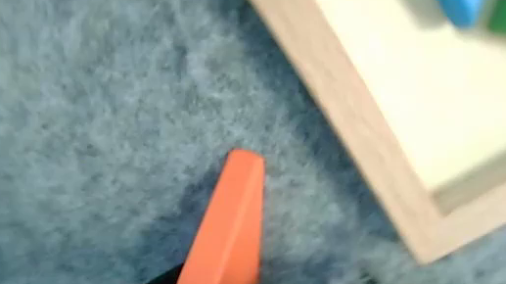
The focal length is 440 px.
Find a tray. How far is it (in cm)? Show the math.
Location: (340, 118)
Opposite edges: (331, 122), (471, 32)
Span in the image = sqrt((471 - 331)^2 + (122 - 32)^2) = 166 px
Actual span: about 3.2 cm
Distance from the camera = focal length * actual span / span in the image = 440 * 3.2 / 166 = 8.5 cm
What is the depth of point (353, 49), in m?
0.09
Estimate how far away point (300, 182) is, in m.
0.11
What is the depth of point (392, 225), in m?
0.11
